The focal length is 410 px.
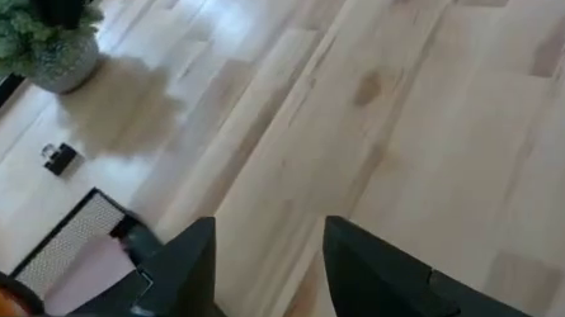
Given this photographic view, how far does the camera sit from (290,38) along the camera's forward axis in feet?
1.310

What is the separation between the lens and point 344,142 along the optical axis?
31.3 cm

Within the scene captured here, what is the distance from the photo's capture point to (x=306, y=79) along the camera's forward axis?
36.1cm

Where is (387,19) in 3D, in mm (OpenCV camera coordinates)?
(90, -120, 369)

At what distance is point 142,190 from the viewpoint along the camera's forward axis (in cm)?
35.1

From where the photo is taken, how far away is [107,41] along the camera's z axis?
1.699 ft

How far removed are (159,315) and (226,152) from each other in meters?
0.290

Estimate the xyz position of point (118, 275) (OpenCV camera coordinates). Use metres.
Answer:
(-0.114, 0.082, 0.275)

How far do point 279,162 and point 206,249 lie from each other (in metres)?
0.236

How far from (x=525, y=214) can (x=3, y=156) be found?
1.688 feet

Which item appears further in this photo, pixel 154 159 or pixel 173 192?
pixel 154 159

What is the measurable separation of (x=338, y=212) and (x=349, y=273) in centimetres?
19.7

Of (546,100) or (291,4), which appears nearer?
(546,100)

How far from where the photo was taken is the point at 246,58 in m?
0.404

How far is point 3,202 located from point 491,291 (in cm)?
44.7

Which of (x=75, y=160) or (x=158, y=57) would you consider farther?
(x=158, y=57)

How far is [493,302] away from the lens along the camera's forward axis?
6.6 centimetres

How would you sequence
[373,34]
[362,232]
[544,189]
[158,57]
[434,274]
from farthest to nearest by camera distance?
[158,57]
[373,34]
[544,189]
[362,232]
[434,274]

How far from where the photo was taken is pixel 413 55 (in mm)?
338

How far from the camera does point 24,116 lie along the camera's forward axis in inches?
19.17

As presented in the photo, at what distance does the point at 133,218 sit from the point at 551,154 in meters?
0.286

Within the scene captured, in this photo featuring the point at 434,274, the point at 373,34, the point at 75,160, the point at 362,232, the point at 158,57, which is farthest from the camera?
the point at 158,57

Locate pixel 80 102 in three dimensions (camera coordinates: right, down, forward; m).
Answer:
(-0.238, -0.067, 0.462)
